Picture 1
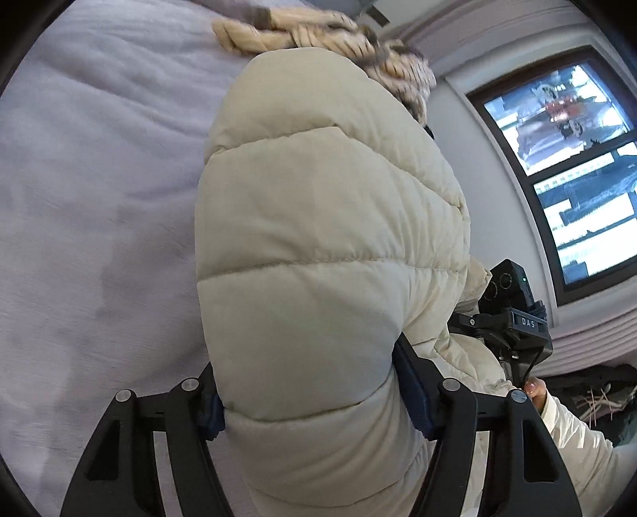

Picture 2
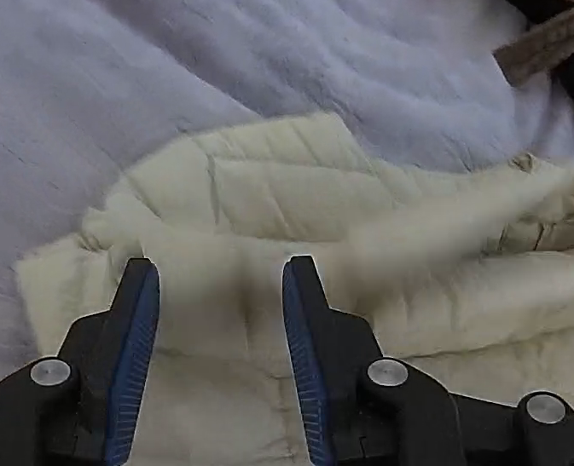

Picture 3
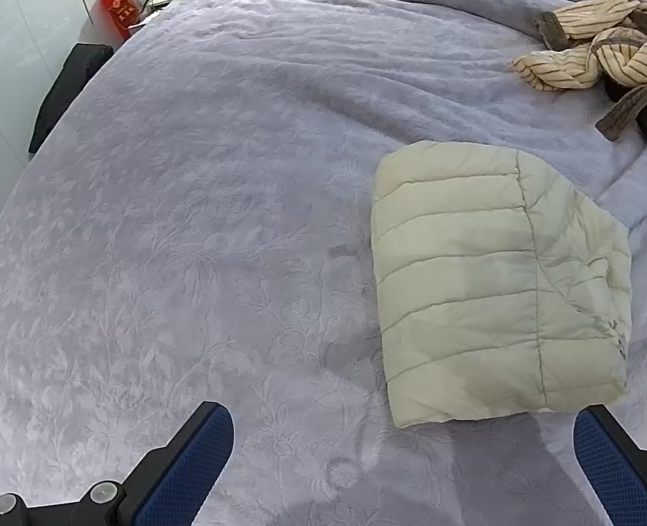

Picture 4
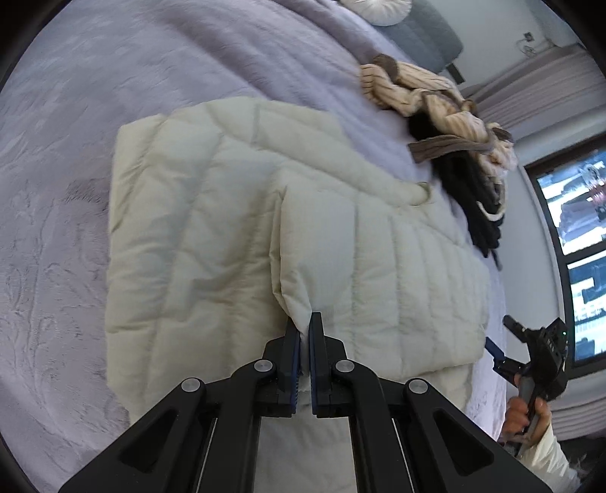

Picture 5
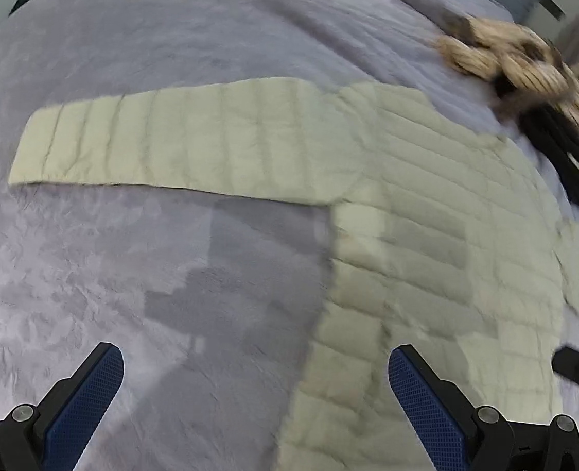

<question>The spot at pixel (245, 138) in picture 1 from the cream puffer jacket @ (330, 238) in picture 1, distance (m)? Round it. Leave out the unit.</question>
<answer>0.05</answer>
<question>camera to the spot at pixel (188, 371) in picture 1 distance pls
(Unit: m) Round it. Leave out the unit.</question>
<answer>0.14</answer>
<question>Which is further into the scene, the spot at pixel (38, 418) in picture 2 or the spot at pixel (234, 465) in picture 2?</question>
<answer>spot at pixel (234, 465) in picture 2</answer>
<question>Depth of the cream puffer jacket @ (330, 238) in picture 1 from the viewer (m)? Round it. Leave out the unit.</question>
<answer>0.08</answer>
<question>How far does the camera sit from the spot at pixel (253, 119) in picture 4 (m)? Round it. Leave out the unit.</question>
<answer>0.15</answer>
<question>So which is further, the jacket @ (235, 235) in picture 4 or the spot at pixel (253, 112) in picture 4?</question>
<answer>spot at pixel (253, 112) in picture 4</answer>
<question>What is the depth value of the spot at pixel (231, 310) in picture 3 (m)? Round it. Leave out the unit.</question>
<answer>0.44</answer>
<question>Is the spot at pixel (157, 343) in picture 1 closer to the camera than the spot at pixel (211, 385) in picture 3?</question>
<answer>Yes.</answer>
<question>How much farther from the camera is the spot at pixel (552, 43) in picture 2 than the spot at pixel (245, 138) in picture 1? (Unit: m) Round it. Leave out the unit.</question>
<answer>0.36</answer>
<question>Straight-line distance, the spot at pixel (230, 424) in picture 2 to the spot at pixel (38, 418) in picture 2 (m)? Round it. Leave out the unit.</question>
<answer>0.18</answer>
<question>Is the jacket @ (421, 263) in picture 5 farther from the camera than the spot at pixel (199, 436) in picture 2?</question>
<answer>Yes.</answer>
